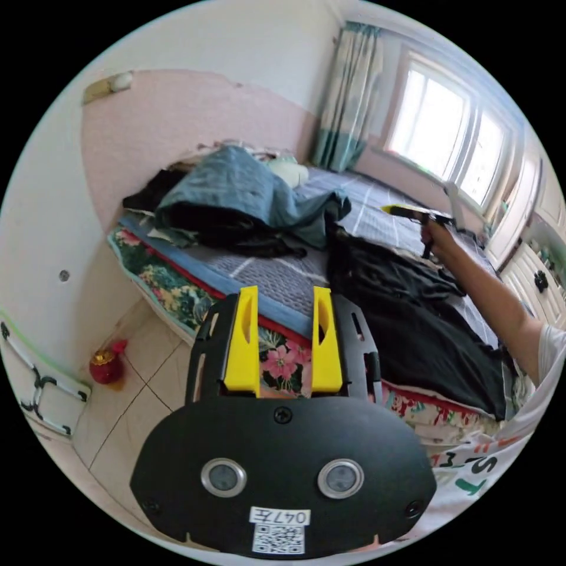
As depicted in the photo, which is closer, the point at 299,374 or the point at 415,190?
the point at 299,374

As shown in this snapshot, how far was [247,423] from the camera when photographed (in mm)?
44

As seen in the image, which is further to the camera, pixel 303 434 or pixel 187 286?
pixel 187 286

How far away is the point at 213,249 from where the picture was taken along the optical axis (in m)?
0.390

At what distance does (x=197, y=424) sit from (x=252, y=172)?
53.2cm

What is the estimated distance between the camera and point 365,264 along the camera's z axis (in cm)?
40.1

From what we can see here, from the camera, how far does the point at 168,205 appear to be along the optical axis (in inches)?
12.67

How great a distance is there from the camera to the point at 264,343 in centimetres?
27.4

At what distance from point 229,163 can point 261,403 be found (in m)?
0.519

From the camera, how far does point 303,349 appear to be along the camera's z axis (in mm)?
272

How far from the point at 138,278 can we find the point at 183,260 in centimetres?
14.3

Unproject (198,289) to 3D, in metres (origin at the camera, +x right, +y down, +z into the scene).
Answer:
(-0.177, 0.005, 0.317)

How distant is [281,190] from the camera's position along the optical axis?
476 millimetres

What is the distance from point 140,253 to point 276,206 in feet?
1.368

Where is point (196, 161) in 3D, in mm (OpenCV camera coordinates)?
(-328, -466, 459)

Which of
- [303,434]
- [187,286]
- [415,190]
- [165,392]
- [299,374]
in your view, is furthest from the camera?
[415,190]

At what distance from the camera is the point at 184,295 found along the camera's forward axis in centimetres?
30.6

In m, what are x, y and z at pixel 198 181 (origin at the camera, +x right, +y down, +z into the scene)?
(-0.223, -0.272, 0.343)

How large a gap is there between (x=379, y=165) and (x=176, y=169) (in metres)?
2.121

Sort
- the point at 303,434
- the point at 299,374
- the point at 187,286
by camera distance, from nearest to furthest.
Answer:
the point at 303,434 < the point at 299,374 < the point at 187,286

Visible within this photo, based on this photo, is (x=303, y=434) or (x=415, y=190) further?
(x=415, y=190)

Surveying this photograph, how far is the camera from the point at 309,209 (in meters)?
0.440

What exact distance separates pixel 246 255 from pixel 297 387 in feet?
1.003
